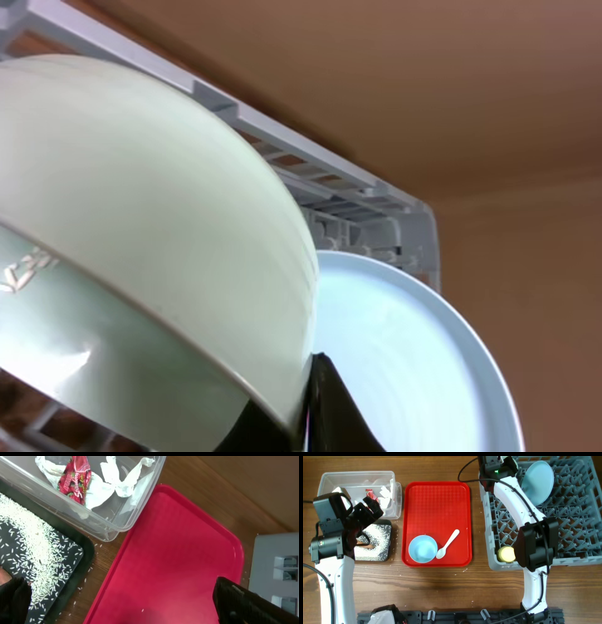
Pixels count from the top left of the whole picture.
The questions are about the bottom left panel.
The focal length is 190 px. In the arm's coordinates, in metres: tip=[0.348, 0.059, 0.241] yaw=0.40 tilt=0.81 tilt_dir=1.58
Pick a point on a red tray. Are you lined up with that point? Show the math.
Red tray: at (169, 559)
Where the gripper would land if lowered straight down: (65, 576)
Error right in the picture ≈ 0.211 m
Error up in the picture ≈ 0.036 m
Picture right, in the arm's axes = (cos(yaw), sin(yaw)) = (cos(0.40), sin(0.40)) = (0.921, 0.389)
Picture up, in the arm's axes = (-sin(yaw), cos(yaw)) = (-0.389, 0.921)
Move = error right × picture right + error up × picture up = 0.211 × (0.921, 0.389) + 0.036 × (-0.389, 0.921) = (0.180, 0.115) m
Target = tip + move = (0.348, 0.059) + (0.180, 0.115) = (0.528, 0.174) m
Length of the move = √(0.180² + 0.115²) = 0.214 m
Lined up (within 0.02 m)? 0.214 ≥ 0.02, so no
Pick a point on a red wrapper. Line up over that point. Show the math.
Red wrapper: at (75, 471)
Where the gripper would land if lowered straight down: (65, 576)
Error right in the picture ≈ -0.003 m
Error up in the picture ≈ 0.181 m
Picture right, in the arm's axes = (cos(yaw), sin(yaw)) = (cos(0.40), sin(0.40)) = (0.921, 0.389)
Picture up, in the arm's axes = (-sin(yaw), cos(yaw)) = (-0.389, 0.921)
Move = error right × picture right + error up × picture up = -0.003 × (0.921, 0.389) + 0.181 × (-0.389, 0.921) = (-0.073, 0.166) m
Target = tip + move = (0.348, 0.059) + (-0.073, 0.166) = (0.275, 0.225) m
Length of the move = √((-0.073)² + 0.166²) = 0.181 m
Lined up already (within 0.02 m)? 0.181 ≥ 0.02, so no
